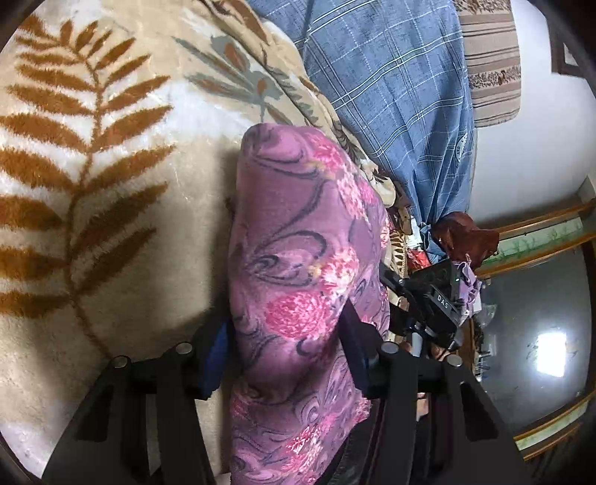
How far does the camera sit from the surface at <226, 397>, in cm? 10.5
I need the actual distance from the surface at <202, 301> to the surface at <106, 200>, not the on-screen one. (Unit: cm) 6.7
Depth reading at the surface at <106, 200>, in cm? 7.1
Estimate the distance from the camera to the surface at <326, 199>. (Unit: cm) 10.1
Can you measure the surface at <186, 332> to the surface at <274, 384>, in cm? 4.8
